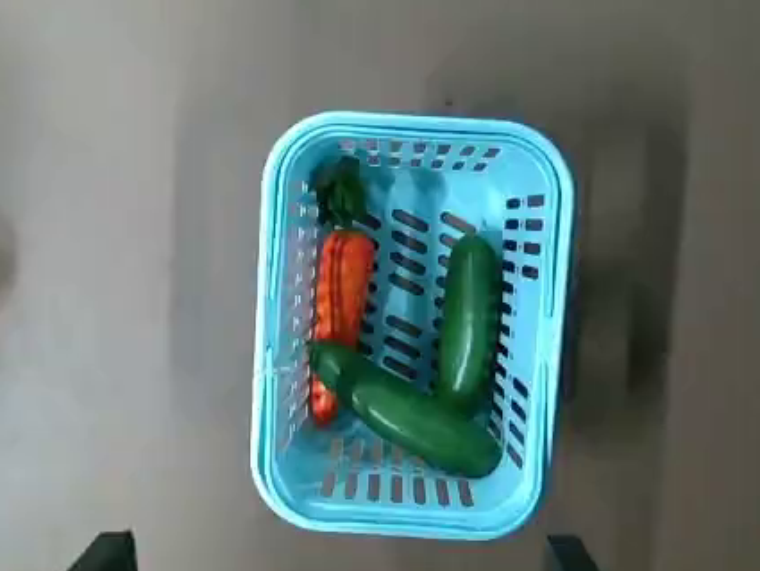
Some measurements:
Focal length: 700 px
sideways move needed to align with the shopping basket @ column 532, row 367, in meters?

0.110 right

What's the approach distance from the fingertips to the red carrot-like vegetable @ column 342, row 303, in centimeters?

40.9

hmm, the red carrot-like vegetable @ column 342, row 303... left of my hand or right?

left

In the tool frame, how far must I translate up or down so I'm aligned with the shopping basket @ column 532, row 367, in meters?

0.030 down

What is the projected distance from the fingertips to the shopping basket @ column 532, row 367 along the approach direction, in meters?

0.321

